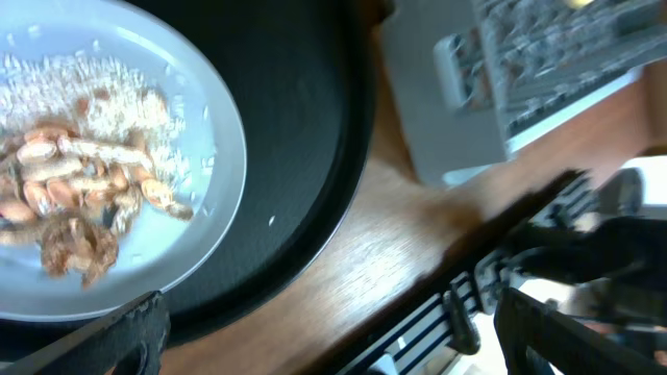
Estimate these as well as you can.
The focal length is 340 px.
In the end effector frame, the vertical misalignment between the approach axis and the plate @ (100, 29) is 6.9 cm up.
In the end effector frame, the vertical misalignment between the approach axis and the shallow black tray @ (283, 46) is 5.5 cm up.
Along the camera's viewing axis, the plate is 20.7 cm out.
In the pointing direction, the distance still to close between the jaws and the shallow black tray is 23.0 cm.
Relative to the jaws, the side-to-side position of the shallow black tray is 4.1 cm to the left.
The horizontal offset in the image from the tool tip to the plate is 14.4 cm to the left.
